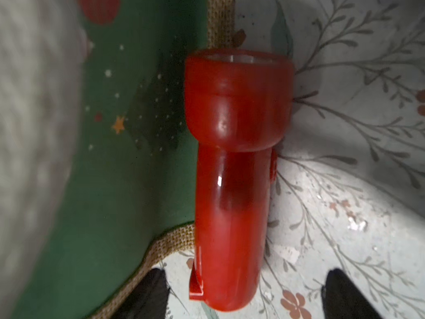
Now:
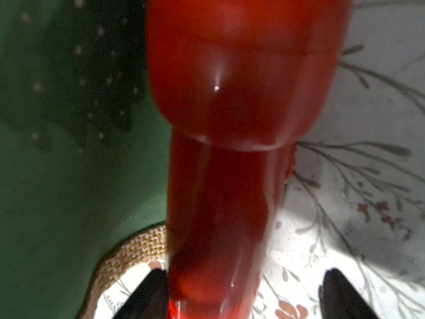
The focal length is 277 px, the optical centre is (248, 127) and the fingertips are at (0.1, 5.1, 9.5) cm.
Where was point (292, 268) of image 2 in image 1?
[290, 259]
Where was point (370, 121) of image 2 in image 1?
[329, 140]
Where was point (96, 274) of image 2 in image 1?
[150, 248]
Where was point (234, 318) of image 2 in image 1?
[243, 285]
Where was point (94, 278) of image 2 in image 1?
[148, 251]
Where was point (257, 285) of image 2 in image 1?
[260, 261]
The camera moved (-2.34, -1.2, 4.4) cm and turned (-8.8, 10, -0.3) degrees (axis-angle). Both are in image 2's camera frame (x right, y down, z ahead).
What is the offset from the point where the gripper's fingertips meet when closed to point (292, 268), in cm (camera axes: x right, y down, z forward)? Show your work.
In image 1: (290, 259)
Lens distortion: small
Corrected for the turn = (290, 259) rotated by (8.8, -10, 0.3) degrees = (240, 209)
Parallax in y = 209 - 268 = -59 px
Pixels from centre = 209 - 127 = 82 px
Depth = (focal length * move down - pixels from centre * move ahead) / parallax = (277 * (-1.2) - 82 * 4.4) / (-59) = (-332.4 - 360.8) / (-59) = -693.2 / (-59) = 11.7 cm
Right of the camera: about 1.9 cm
Down from the camera: about 5.6 cm
Offset = (right, down, depth) - fingertips = (1.9, 5.6, 11.7) - (0.1, 5.1, 9.5) = (1.8, 0.5, 2.2) cm
Would closing now pinch that exact spot? no
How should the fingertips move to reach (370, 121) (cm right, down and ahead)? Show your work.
In image 1: (329, 140)
Lens distortion: small
Corrected for the turn = (329, 140) rotated by (8.8, -10, 0.3) degrees = (279, 98)
Parallax in x = 279 - 370 = -91 px
Pixels from centre = 279 - 248 = 31 px
Depth = (focal length * move right - pixels from centre * move ahead) / parallax = (277 * (-2.34) - 31 * 4.4) / (-91) = (-648.18 - 136.4) / (-91) = -784.58 / (-91) = 8.6 cm
Right of the camera = (x - centre x) * depth / focal length = (370 - 248) * 8.6 / 277 = 3.8 cm
Down from the camera = (y - centre y) * depth / focal length = (121 - 127) * 8.6 / 277 = -0.2 cm
Offset = (right, down, depth) - fingertips = (3.8, -0.2, 8.6) - (0.1, 5.1, 9.5) = (3.7, -5.3, -0.9) cm
Would closing now pinch that exact spot? no
